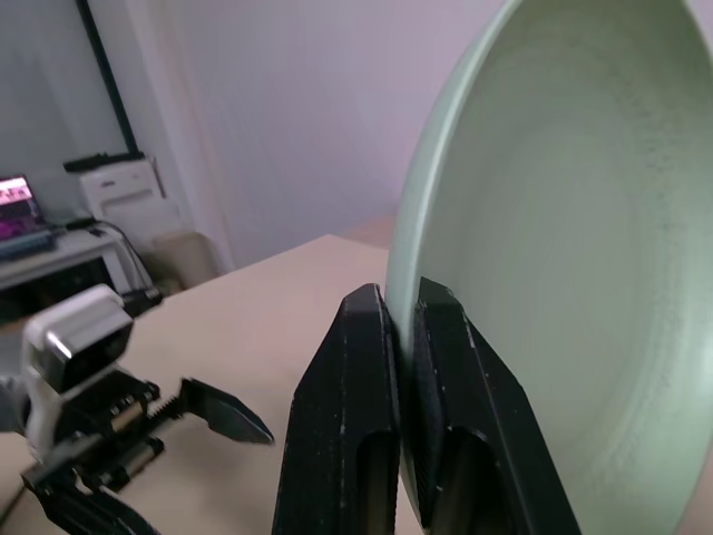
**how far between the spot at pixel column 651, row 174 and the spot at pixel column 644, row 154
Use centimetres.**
0.9

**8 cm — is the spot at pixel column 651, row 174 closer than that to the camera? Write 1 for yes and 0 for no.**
0

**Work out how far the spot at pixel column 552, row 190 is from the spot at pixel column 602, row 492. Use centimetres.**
10.7

